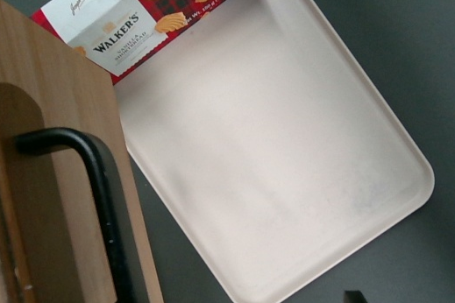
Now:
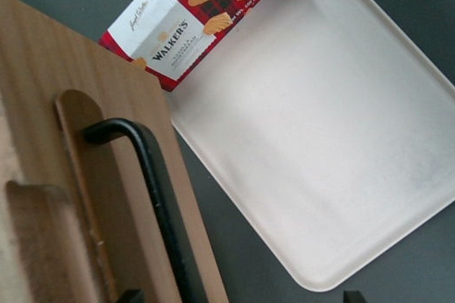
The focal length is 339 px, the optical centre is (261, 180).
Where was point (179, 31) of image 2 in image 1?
[128, 24]
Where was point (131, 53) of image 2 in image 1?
[68, 40]
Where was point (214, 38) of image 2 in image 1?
[165, 37]
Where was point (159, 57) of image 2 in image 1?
[101, 49]
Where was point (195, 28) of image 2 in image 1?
[147, 24]
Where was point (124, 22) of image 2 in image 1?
[63, 3]
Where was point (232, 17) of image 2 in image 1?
[188, 19]
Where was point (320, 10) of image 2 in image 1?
[279, 27]
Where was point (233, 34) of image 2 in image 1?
[187, 36]
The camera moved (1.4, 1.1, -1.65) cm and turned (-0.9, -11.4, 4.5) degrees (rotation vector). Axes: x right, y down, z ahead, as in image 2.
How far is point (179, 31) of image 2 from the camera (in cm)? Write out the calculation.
In image 1: (128, 24)
Lens distortion: small
With the camera's turn undone = (128, 24) rotated by (0.9, 11.4, -4.5) degrees = (189, 35)
Shift in x = 189 - 179 = 10 px
Pixels from centre = 189 - 261 = -72 px
Depth = (focal length × move right - pixels from centre × move ahead) / shift = (339 × 1.4 - (-72) × (-1.65)) / 10 = (474.6 - 118.8) / 10 = 355.8 / 10 = 35.6 cm
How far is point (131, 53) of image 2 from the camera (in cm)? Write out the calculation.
In image 1: (68, 40)
Lens distortion: small
With the camera's turn undone = (68, 40) rotated by (0.9, 11.4, -4.5) degrees = (139, 58)
Shift in x = 139 - 131 = 8 px, too small to triangulate
Depth ≈ 33.6 cm
